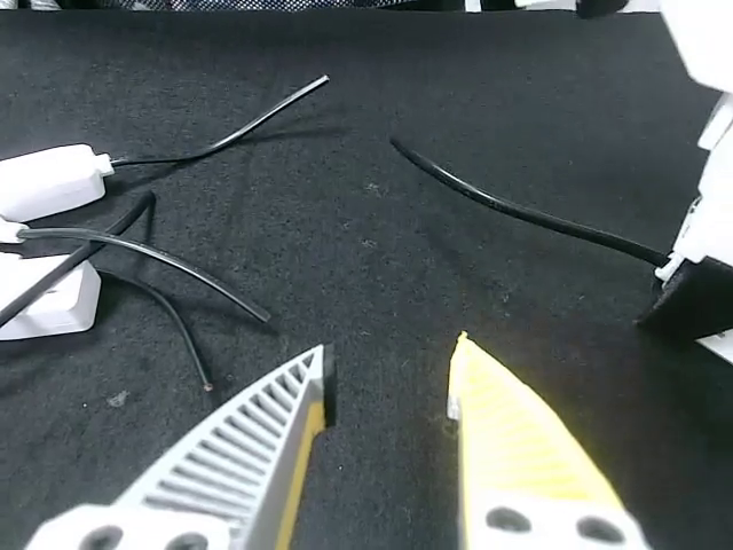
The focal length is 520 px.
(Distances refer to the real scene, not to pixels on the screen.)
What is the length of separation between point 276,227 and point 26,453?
0.137 meters

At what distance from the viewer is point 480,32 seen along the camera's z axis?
36.4cm

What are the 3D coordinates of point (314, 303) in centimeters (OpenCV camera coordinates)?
(-1.8, 1.5, 23.0)

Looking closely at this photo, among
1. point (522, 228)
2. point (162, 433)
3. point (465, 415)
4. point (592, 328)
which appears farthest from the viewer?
point (522, 228)

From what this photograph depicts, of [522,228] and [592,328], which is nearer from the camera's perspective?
[592,328]

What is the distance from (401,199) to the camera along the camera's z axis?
26.8 cm

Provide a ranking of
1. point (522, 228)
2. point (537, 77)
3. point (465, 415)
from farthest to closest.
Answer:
1. point (537, 77)
2. point (522, 228)
3. point (465, 415)

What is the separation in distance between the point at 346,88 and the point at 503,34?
0.125 meters

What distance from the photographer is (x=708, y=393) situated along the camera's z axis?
20.3 cm

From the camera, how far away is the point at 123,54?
352 millimetres

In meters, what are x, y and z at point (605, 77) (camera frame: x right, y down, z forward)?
(0.159, -0.121, 0.330)

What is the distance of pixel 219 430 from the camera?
0.316ft

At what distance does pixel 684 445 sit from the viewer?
191 millimetres

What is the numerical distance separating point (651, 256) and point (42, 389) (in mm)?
266

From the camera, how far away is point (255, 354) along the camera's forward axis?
0.215m

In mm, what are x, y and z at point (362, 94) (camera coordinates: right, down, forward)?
(5, -108, 323)

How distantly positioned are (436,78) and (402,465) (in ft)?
0.799

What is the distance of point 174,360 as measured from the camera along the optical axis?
21.3cm

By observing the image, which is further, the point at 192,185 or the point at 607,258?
the point at 192,185

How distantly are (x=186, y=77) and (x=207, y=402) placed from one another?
226mm

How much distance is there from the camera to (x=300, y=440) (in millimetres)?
103

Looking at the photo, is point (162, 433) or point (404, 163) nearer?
point (162, 433)

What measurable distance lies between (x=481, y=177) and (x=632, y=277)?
89 mm
